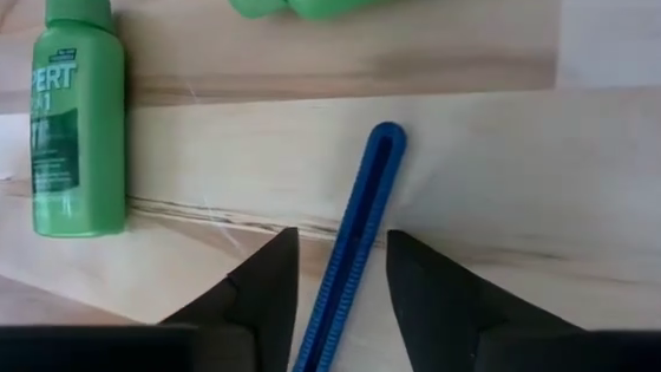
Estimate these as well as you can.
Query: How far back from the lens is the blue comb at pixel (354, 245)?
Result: 85 mm
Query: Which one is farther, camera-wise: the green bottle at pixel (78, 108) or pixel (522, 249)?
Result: the green bottle at pixel (78, 108)
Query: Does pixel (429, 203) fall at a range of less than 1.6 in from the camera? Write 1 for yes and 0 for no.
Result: 0
